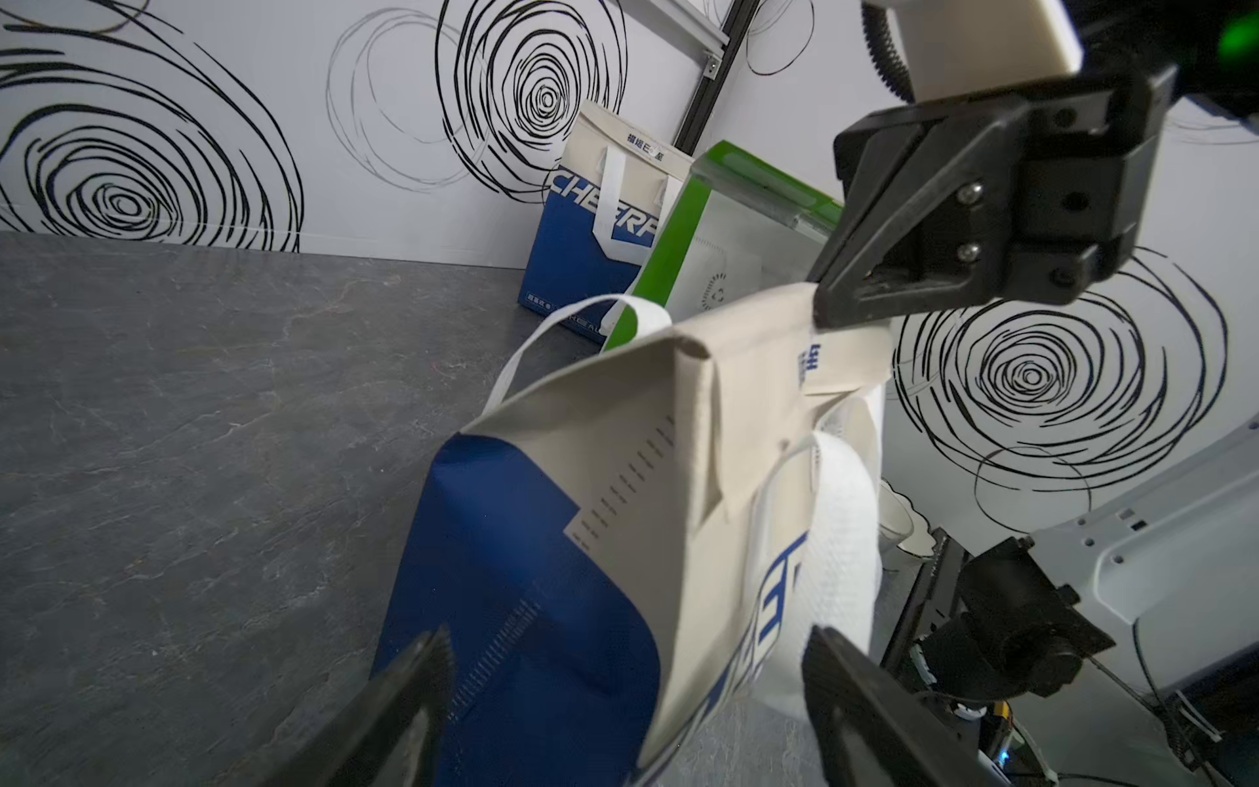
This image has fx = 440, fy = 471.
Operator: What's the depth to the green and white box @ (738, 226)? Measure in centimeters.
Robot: Its depth is about 29.1cm.
